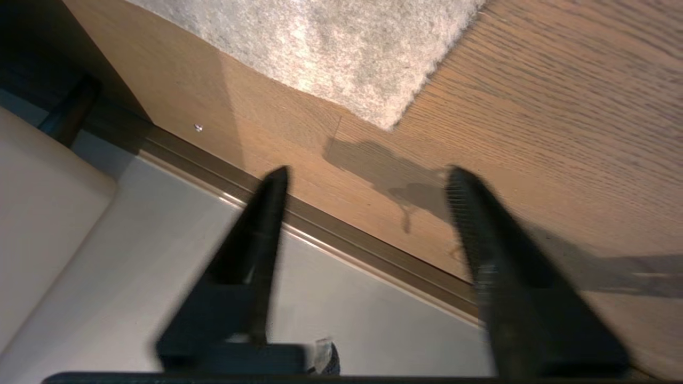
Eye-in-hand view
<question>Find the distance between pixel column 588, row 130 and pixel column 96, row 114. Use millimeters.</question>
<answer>The distance is about 804 mm.</answer>
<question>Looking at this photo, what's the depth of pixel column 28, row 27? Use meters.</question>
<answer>Its depth is about 0.529 m.</answer>
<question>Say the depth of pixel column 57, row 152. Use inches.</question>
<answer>Somewhere near 19.0 in.</answer>
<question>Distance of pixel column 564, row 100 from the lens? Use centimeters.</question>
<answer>It's 21.9 cm away.</answer>
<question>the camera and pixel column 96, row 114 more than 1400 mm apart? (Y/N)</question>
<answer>N</answer>
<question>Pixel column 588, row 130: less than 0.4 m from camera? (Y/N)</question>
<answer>Y</answer>
